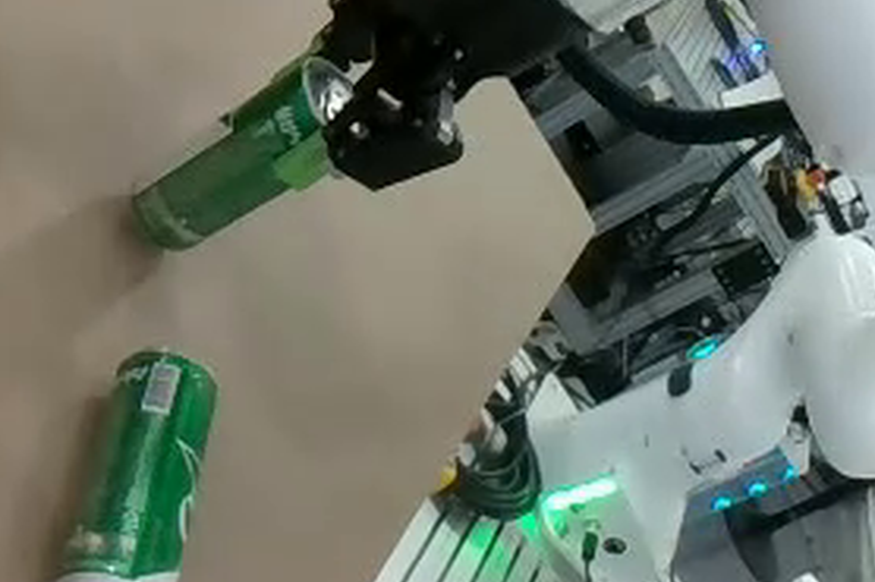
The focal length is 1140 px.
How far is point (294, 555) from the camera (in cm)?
68.7
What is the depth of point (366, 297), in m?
0.912
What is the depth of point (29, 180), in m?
0.610
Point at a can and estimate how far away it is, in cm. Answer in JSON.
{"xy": [127, 545], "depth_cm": 49.7}
